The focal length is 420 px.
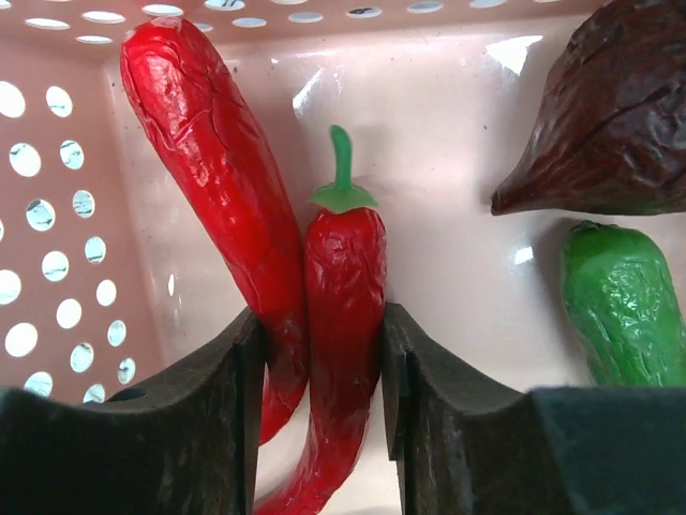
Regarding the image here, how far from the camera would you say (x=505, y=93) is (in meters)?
0.12

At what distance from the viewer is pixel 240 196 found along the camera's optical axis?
99 millimetres

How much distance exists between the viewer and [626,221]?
0.13m

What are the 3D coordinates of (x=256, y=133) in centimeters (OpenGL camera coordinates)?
(-2.1, 3.0, -10.2)

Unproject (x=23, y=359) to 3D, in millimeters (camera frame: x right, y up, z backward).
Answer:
(-83, -26, -108)

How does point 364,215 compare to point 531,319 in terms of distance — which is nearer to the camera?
point 364,215

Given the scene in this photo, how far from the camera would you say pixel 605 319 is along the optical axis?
11.3 centimetres

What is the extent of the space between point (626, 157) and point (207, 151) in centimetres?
8.8

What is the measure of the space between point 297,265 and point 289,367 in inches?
1.25

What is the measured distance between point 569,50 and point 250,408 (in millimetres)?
109

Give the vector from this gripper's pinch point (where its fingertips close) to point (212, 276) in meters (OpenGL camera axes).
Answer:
(-0.041, 0.012, -0.004)

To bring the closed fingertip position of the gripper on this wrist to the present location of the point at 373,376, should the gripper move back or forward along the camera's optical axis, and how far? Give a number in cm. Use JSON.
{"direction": "back", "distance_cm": 2.4}

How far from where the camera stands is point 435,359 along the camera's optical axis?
0.09 m

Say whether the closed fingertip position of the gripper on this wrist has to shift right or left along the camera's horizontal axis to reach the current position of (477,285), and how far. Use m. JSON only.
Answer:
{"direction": "right", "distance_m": 0.051}

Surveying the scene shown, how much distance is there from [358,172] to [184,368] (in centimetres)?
7.8

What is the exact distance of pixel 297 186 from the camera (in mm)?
139

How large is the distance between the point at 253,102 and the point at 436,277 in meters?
0.08

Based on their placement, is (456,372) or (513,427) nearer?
(513,427)

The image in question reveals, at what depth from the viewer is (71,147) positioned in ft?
0.40

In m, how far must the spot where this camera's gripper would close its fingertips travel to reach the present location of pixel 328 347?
0.03

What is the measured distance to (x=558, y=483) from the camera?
0.03 m

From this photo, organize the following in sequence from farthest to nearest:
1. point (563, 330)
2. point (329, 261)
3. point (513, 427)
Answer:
point (563, 330) → point (329, 261) → point (513, 427)

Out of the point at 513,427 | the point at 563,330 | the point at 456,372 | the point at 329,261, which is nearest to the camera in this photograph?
the point at 513,427

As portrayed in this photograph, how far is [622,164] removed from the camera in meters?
0.09

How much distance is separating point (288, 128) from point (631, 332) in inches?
4.50

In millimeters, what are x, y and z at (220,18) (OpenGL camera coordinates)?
(-30, 58, -101)
